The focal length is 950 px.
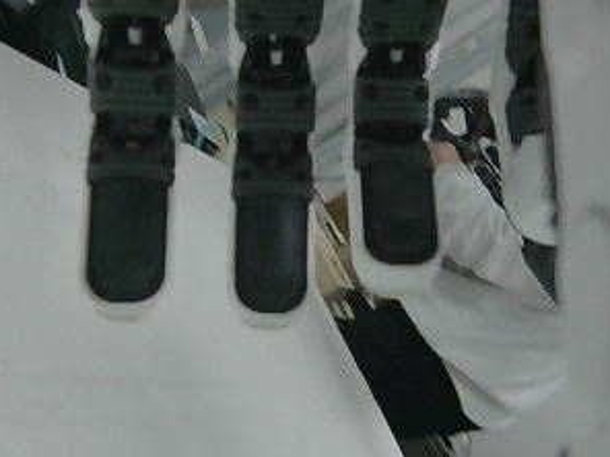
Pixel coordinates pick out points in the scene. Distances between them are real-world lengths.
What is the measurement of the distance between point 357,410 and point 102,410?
0.424 metres

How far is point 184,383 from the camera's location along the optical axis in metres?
0.670

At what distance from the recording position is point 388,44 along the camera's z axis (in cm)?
19.6

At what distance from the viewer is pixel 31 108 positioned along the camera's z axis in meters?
0.724

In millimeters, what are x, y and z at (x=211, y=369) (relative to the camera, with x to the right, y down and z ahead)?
(-71, 106, 721)

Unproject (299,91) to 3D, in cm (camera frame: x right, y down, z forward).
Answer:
(-0.1, -2.8, 19.6)

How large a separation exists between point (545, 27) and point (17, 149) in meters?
0.613

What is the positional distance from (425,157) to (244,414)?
555mm

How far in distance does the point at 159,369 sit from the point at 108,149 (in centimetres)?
48.3

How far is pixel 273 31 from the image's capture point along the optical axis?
18.9cm

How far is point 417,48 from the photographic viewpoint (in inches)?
7.68

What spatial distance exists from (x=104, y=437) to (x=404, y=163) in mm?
401

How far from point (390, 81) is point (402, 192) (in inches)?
0.92

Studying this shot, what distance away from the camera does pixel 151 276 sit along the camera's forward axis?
18.5 centimetres

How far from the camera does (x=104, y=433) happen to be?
555 mm

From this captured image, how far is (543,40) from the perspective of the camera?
0.084m

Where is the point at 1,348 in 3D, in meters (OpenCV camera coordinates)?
(-0.162, 0.064, 0.509)

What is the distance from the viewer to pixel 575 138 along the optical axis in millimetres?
81
